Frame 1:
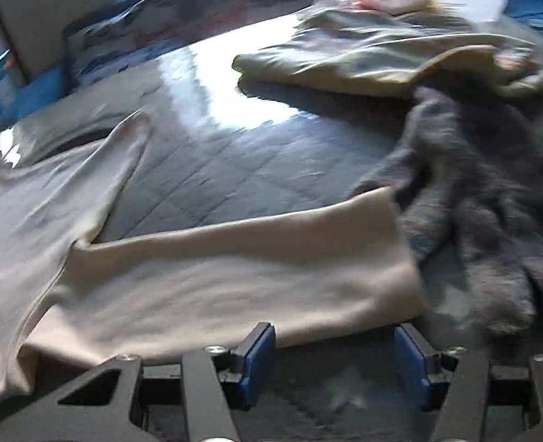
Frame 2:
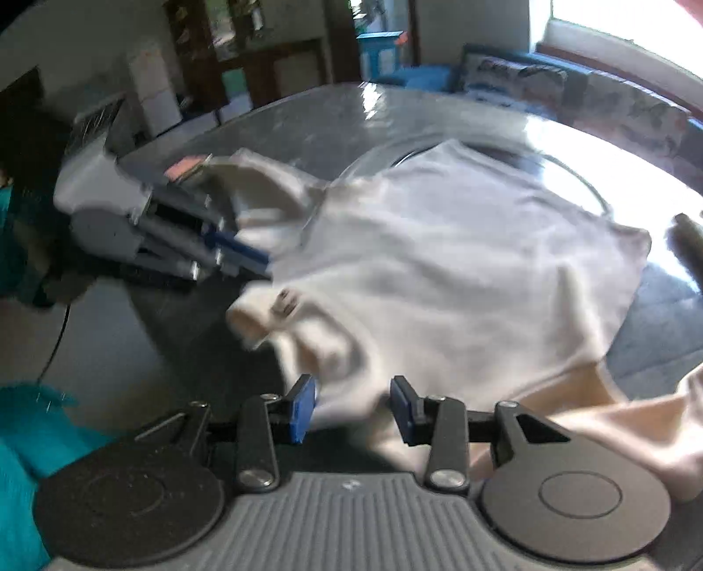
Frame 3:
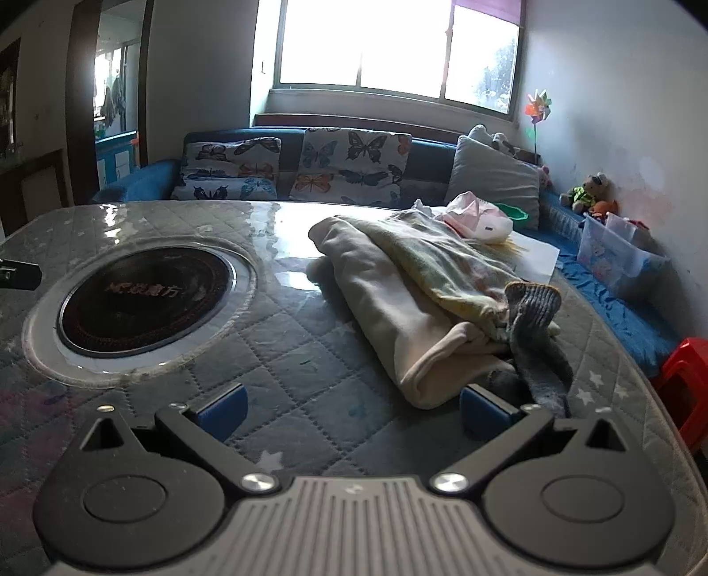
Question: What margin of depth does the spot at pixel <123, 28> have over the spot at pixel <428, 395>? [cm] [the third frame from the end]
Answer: The distance from the camera to the spot at pixel <123, 28> exceeds that to the spot at pixel <428, 395> by 163.0 cm.

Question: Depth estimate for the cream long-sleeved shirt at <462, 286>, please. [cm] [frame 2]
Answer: By my estimate, the cream long-sleeved shirt at <462, 286> is 21.1 cm from the camera.

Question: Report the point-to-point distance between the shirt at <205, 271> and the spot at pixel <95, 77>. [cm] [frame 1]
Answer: From the shirt at <205, 271> to the spot at pixel <95, 77> it is 179.7 cm.

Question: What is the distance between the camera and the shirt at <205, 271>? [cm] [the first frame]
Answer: Looking through the camera, the shirt at <205, 271> is about 23.1 cm away.

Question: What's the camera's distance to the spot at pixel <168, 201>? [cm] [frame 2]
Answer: The spot at pixel <168, 201> lies at roughly 19.6 cm from the camera.

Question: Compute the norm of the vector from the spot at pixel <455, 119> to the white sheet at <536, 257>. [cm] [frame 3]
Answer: A string stretched from the spot at pixel <455, 119> to the white sheet at <536, 257> would measure 237.0 cm.

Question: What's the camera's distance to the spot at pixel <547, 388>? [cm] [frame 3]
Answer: The distance between the camera and the spot at pixel <547, 388> comes out to 21.6 cm.

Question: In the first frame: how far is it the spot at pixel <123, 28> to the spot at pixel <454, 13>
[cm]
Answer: The distance of the spot at pixel <123, 28> from the spot at pixel <454, 13> is about 171.8 cm.

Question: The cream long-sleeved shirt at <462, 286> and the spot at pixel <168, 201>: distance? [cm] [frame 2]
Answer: A string stretched from the cream long-sleeved shirt at <462, 286> to the spot at pixel <168, 201> would measure 21.2 cm.

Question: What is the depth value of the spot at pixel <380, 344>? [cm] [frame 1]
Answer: Seen from the camera, the spot at pixel <380, 344> lies at a depth of 17.3 cm.

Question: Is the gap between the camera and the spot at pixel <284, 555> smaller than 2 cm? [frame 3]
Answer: no

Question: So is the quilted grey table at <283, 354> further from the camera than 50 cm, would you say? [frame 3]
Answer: no

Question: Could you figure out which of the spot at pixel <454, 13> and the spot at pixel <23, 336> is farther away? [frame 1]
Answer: Of the spot at pixel <454, 13> and the spot at pixel <23, 336>, the more distant from the viewpoint is the spot at pixel <454, 13>.

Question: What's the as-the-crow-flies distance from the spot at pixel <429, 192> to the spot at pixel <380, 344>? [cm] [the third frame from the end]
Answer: The 3D distance between the spot at pixel <429, 192> and the spot at pixel <380, 344> comes to 9.8 cm.

